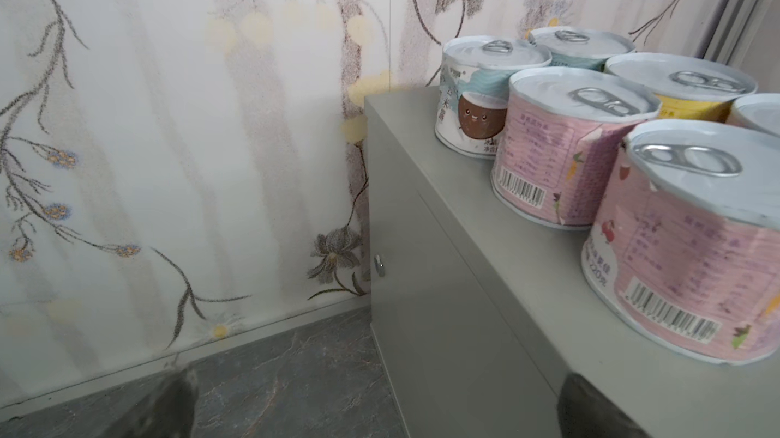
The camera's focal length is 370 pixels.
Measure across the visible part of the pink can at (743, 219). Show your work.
Actual size ≈ 9.3 cm
Edge pixels: (691, 356), (775, 137)
Apparent size = √((775 - 691)² + (356 - 137)²) = 235 px
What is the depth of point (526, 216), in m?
0.209
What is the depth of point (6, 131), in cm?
35.4
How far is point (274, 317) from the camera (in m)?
0.594
